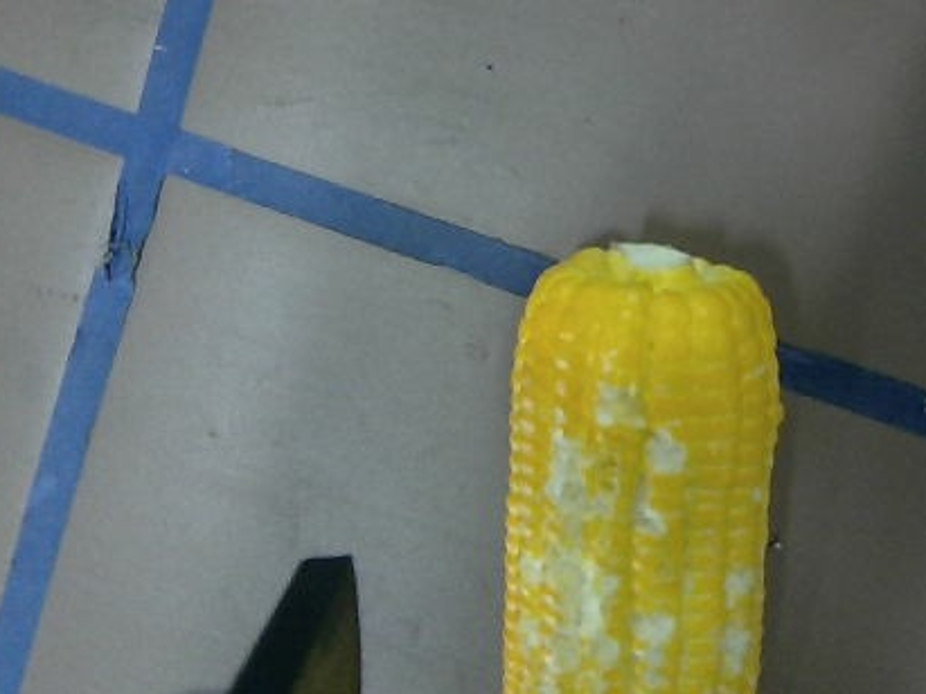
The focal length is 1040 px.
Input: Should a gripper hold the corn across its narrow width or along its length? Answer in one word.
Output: Width
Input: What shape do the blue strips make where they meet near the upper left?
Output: A cross
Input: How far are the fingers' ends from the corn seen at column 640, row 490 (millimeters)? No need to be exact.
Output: 22
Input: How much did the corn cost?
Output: Can't tell from the photo
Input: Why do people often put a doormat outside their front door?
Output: It lets people wipe dirt off their shoes before going inside.
